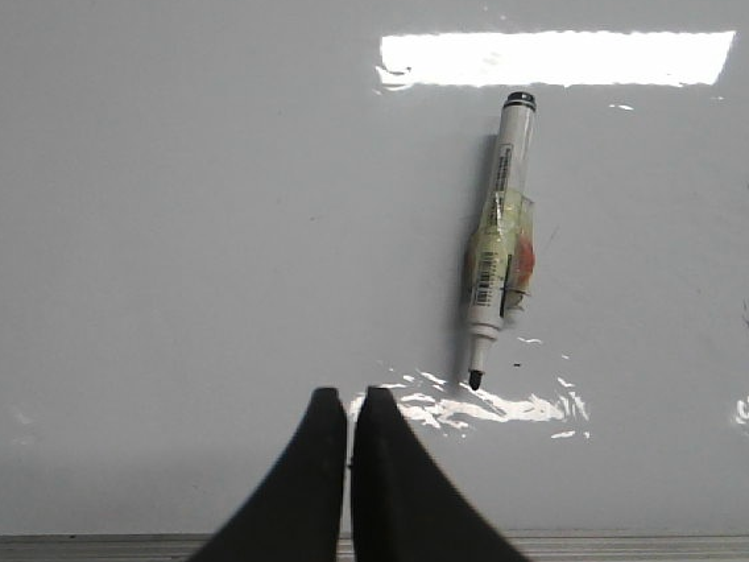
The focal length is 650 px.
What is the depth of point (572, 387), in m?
0.288
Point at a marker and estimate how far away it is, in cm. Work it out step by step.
Pixel: (496, 236)
Opposite edges: (476, 388), (514, 92)
Size in the image = √((514 − 476)² + (388 − 92)²) = 298 px
Actual size ≈ 13.2 cm
Distance from the camera = focal length × actual size / size in the image = 650 × 13.2 / 298 = 28.8 cm
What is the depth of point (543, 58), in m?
0.332
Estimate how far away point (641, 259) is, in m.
0.306
